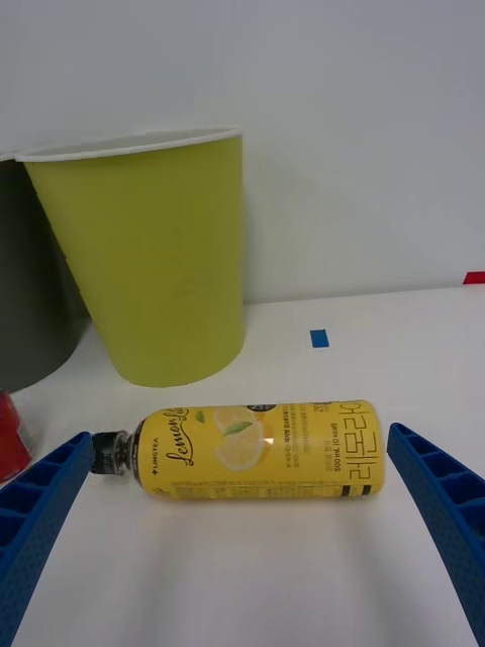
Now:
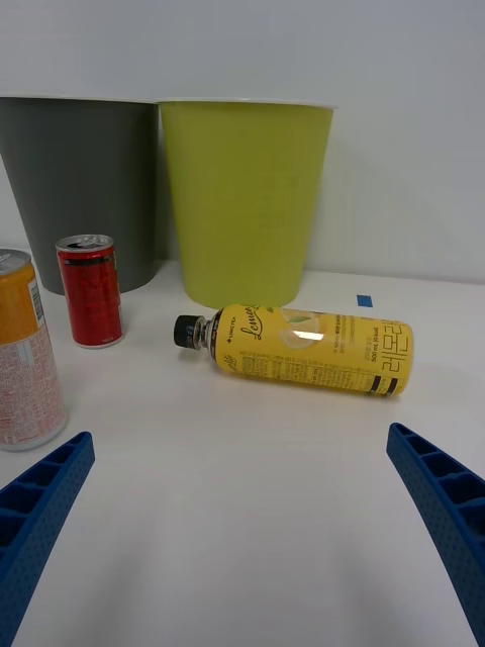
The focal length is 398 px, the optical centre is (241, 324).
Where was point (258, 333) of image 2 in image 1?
[188, 457]
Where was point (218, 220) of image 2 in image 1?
[126, 293]
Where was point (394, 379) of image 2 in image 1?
[367, 486]
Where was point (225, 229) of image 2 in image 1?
[137, 302]
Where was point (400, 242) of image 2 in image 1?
[348, 257]
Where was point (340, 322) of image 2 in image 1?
[288, 423]
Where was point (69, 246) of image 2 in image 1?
out of view
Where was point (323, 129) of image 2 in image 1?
[233, 162]
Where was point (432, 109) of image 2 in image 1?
[359, 108]
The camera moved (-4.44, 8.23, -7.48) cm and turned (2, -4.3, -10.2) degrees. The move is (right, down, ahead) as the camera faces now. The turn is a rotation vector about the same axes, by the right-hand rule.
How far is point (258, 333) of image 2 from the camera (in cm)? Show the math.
Match in image 1: (188, 457)
Lens distortion: small
Without the rotation = (188, 457) rotated by (-2, 4.3, 10.2) degrees = (194, 462)
Disparity in y = 462 - 333 = 129 px
Pixels from centre = 462 - 324 = 138 px
Depth = (focal length × move down - pixels from centre × move ahead) / disparity = (398 × 8.23 - 138 × (-7.48)) / 129 = (3275.54 - (-1032.24)) / 129 = 4307.78 / 129 = 33.4 cm
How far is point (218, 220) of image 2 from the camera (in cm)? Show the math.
Match in image 1: (126, 293)
Lens distortion: small
Without the rotation = (126, 293) rotated by (-2, 4.3, 10.2) degrees = (164, 290)
Disparity in y = 290 - 220 = 70 px
Pixels from centre = 290 - 324 = -34 px
Depth = (focal length × move down - pixels from centre × move ahead) / disparity = (398 × 8.23 - (-34) × (-7.48)) / 70 = (3275.54 - 254.32) / 70 = 3021.22 / 70 = 43.2 cm
